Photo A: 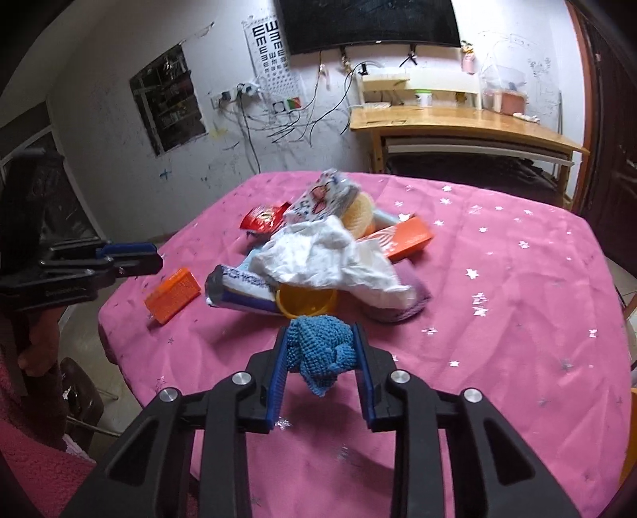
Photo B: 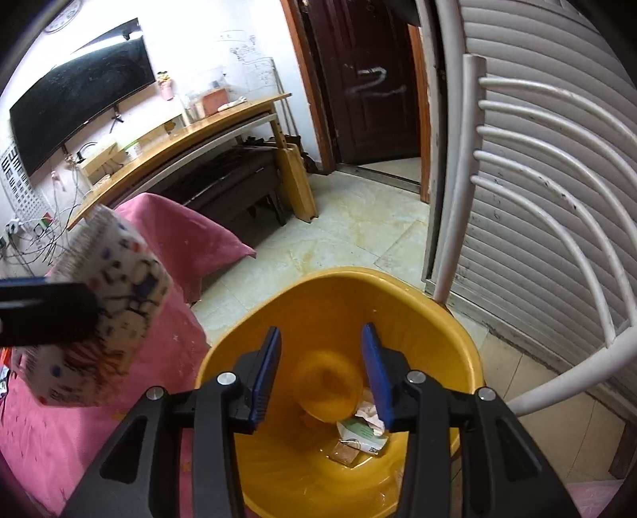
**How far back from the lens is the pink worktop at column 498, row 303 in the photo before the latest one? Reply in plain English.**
The depth of the pink worktop at column 498, row 303 in the photo before the latest one is 144 mm.

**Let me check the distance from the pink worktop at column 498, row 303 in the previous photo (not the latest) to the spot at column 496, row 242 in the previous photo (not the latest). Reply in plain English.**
The segment joining the pink worktop at column 498, row 303 in the previous photo (not the latest) and the spot at column 496, row 242 in the previous photo (not the latest) has a length of 76 mm.

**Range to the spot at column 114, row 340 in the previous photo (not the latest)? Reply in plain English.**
The z-distance from the camera to the spot at column 114, row 340 in the previous photo (not the latest) is 191 mm.

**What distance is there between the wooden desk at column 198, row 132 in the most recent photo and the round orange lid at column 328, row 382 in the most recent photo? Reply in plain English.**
Measured in 3D, the distance from the wooden desk at column 198, row 132 in the most recent photo to the round orange lid at column 328, row 382 in the most recent photo is 966 mm.

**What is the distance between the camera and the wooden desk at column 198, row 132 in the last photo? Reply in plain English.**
The wooden desk at column 198, row 132 in the last photo appears at a camera distance of 762 mm.

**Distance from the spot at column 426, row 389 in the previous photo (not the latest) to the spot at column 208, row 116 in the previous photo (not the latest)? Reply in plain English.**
Going straight from the spot at column 208, row 116 in the previous photo (not the latest) to the spot at column 426, row 389 in the previous photo (not the latest) covers 1786 mm.

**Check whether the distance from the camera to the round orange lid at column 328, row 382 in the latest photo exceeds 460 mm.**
No

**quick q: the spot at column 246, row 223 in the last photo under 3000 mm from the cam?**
Yes

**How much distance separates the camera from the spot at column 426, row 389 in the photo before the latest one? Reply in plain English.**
From the lens, the spot at column 426, row 389 in the photo before the latest one is about 69 mm away.

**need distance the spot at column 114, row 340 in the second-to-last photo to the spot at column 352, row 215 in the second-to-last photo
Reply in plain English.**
The spot at column 352, row 215 in the second-to-last photo lies at a distance from the spot at column 114, row 340 in the second-to-last photo of about 279 mm.

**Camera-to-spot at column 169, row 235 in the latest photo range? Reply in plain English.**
Looking through the camera, the spot at column 169, row 235 in the latest photo is about 311 mm away.

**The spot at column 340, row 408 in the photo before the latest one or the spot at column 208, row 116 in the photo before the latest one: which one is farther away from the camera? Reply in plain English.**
Checking the spot at column 340, row 408 in the photo before the latest one against the spot at column 208, row 116 in the photo before the latest one, the farther from the camera turns out to be the spot at column 208, row 116 in the photo before the latest one.

